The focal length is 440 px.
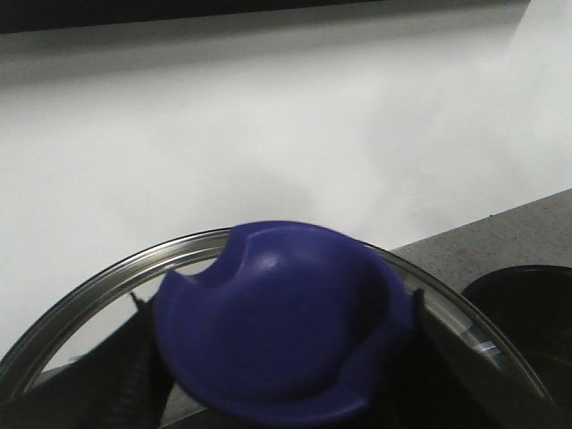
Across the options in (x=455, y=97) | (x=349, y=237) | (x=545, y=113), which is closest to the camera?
(x=349, y=237)

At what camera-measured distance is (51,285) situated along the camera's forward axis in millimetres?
362

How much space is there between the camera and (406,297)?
4.04 inches

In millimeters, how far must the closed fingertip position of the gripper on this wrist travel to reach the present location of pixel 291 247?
20

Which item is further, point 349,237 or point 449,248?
point 449,248

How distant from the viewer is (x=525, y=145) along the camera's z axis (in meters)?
0.558

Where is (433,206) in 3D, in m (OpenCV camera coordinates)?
(0.181, 0.011, 0.542)

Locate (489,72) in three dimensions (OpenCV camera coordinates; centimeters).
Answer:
(21.4, -13.1, 46.9)

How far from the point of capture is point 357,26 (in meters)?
0.377

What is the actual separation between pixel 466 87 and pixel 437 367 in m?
0.434

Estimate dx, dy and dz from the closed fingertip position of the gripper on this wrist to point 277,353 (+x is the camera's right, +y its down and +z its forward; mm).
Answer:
(-2, 3, -16)

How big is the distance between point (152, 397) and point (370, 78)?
1.194ft

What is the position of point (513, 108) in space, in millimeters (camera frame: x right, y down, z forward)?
(262, -102, 513)

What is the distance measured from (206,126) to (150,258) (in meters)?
0.193

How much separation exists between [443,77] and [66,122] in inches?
13.64

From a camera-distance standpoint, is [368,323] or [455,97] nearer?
[368,323]

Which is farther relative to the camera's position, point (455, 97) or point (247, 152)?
point (455, 97)

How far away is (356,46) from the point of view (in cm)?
38.5

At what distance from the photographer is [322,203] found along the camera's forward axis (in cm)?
45.9

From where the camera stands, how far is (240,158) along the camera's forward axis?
389 mm

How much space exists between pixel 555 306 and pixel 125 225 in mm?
340

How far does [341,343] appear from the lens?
10.3 cm

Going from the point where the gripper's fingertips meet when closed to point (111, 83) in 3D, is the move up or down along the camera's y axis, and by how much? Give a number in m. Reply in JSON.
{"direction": "up", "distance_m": 0.113}

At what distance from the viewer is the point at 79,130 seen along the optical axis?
317 millimetres

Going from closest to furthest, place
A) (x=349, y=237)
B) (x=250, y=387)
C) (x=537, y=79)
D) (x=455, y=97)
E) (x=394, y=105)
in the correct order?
(x=250, y=387)
(x=349, y=237)
(x=394, y=105)
(x=455, y=97)
(x=537, y=79)

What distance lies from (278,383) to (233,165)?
305 mm

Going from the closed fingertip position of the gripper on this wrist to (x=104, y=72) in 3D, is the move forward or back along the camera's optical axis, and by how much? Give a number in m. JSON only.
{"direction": "forward", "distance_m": 0.190}
